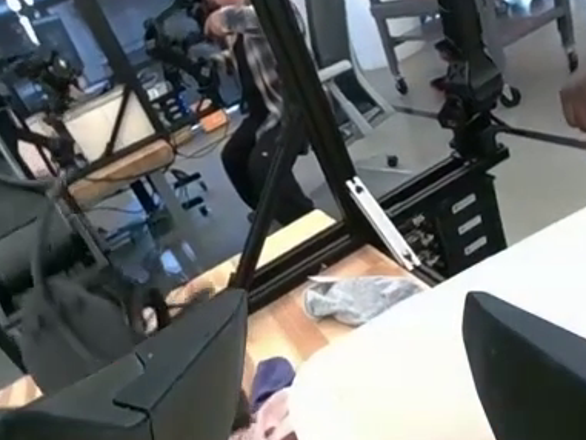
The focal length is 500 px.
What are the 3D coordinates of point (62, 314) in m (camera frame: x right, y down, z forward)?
(-0.140, 0.057, 0.306)

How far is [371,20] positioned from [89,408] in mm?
4080

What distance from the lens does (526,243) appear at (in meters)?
0.21

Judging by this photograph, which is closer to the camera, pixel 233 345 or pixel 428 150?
pixel 233 345

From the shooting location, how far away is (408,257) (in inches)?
25.85

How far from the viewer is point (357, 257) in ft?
2.35

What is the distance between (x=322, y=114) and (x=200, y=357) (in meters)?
0.60

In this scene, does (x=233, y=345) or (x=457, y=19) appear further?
(x=457, y=19)

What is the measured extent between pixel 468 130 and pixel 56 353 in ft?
2.17

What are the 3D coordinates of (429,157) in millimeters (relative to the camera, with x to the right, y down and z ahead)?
(763, -346, 2748)

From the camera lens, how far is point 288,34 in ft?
1.99

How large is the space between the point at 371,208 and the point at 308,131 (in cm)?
13.6

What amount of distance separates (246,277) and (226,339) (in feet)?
1.98

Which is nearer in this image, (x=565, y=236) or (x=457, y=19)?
(x=565, y=236)

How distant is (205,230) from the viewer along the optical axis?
306.4 cm

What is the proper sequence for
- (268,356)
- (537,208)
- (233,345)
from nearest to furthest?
(233,345)
(268,356)
(537,208)

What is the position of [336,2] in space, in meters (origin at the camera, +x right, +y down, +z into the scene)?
(0.215, -1.078, 2.465)

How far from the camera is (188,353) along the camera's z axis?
73 mm

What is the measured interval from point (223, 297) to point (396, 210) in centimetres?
68.8

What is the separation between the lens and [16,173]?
409 millimetres

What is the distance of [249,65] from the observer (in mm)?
2260

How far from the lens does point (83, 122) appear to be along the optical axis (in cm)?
185.1

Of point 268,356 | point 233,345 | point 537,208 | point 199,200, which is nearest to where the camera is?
point 233,345
